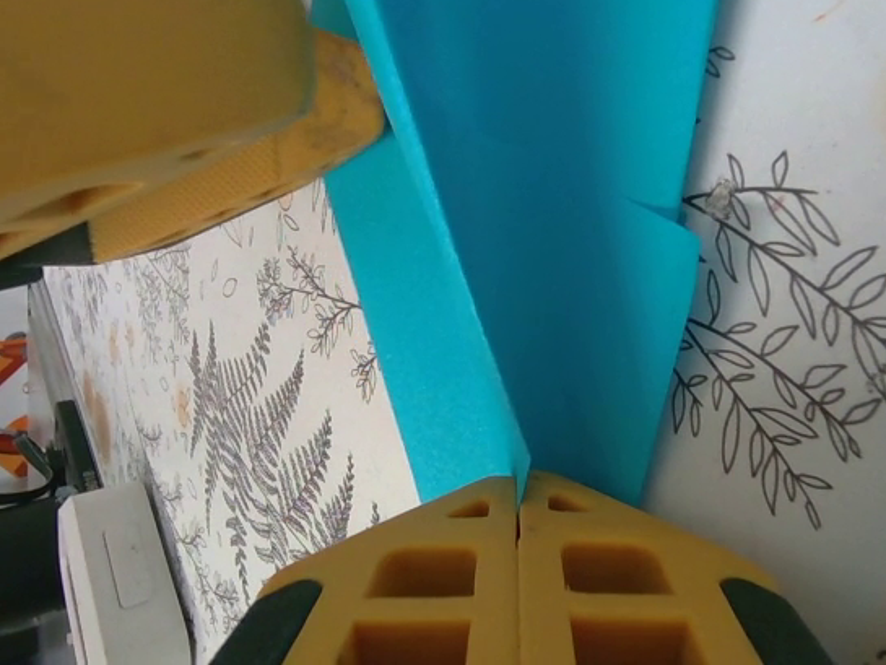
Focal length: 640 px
(1) I'm trying to aim at the folded paper located at (x=547, y=161) — tell me the sideways and up/down shift.
Solution: right: 0.004 meters, up: 0.048 meters
